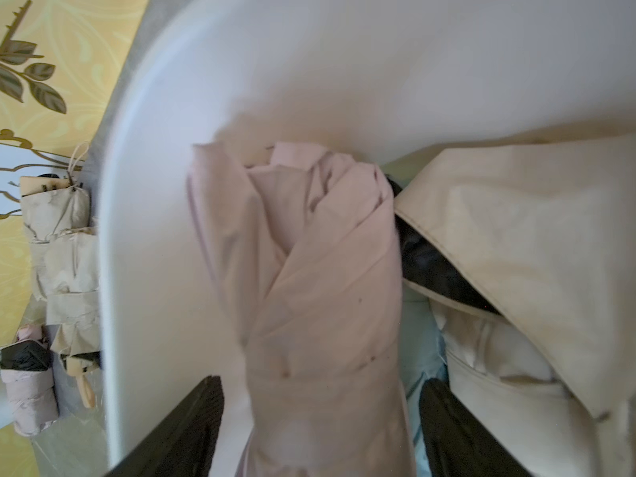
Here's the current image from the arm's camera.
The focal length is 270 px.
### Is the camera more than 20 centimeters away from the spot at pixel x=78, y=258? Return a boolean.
true

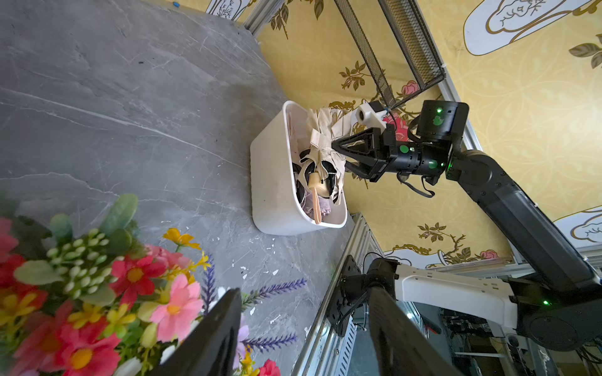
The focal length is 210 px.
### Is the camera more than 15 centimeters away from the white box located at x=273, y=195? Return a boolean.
true

